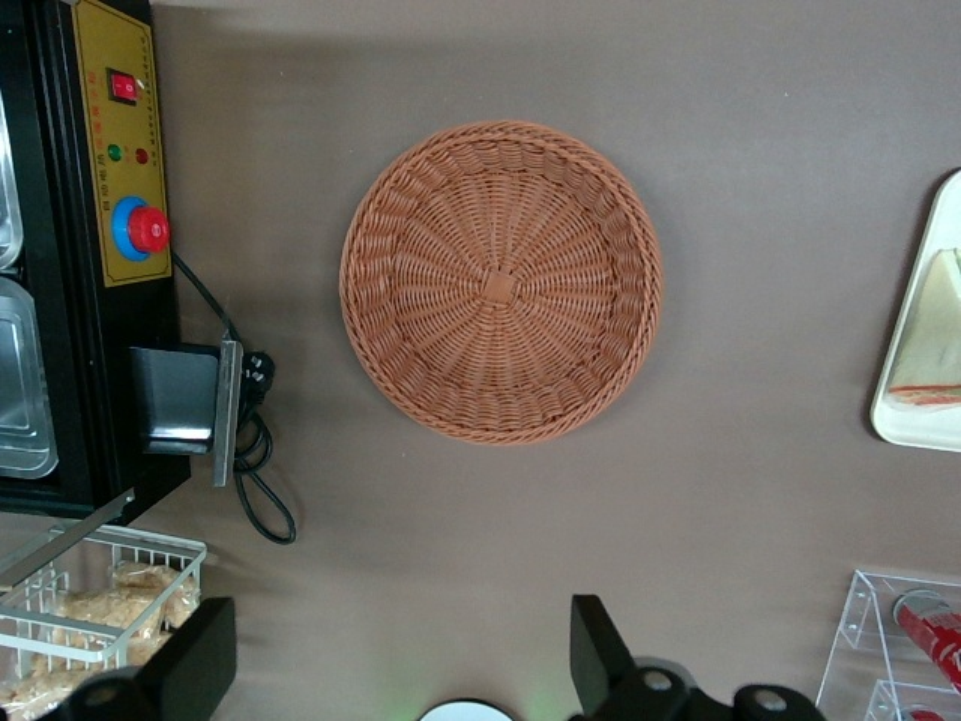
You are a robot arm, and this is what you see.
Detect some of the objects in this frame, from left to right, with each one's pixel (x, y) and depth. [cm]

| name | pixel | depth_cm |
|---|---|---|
| clear plastic container | [27, 448] | 53.5 |
| white wire basket | [30, 627] | 56.1 |
| black toaster oven | [86, 266] | 48.5 |
| packaged bread | [120, 607] | 64.2 |
| packaged bread | [128, 574] | 66.9 |
| brown wicker basket | [502, 283] | 56.4 |
| clear plastic container | [874, 672] | 65.1 |

